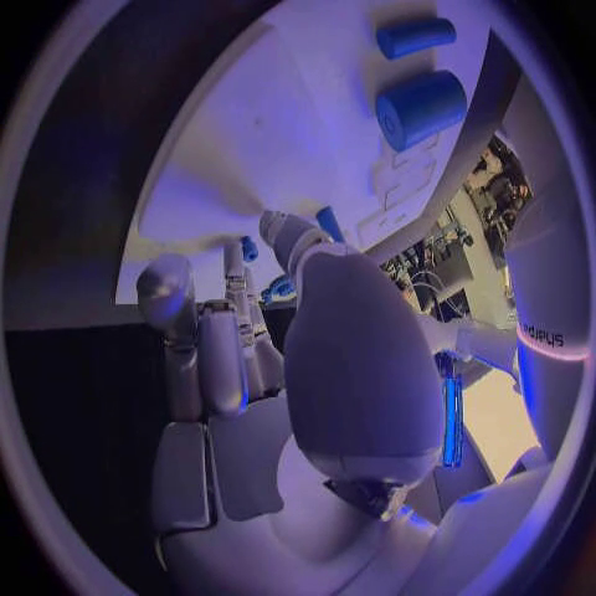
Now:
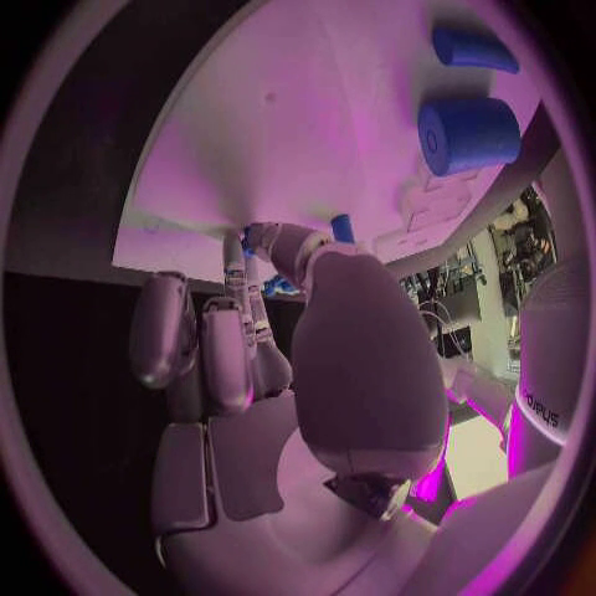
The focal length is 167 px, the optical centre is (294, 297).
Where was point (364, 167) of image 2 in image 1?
[337, 160]
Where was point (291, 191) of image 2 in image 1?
[278, 196]
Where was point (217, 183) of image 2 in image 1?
[216, 199]
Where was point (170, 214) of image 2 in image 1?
[174, 236]
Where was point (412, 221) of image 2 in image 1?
[387, 199]
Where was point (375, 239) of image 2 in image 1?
[358, 224]
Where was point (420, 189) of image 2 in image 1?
[389, 168]
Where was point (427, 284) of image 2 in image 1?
[416, 260]
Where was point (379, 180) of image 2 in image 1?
[352, 169]
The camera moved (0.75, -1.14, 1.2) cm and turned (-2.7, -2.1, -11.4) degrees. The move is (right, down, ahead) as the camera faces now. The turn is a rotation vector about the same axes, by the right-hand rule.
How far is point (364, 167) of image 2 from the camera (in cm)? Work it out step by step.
In image 1: (337, 160)
Lens distortion: too large to triangulate
Estimated depth ≈ 9.2 cm
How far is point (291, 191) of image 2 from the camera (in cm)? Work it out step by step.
In image 1: (278, 196)
Lens distortion: too large to triangulate
Estimated depth ≈ 10.1 cm
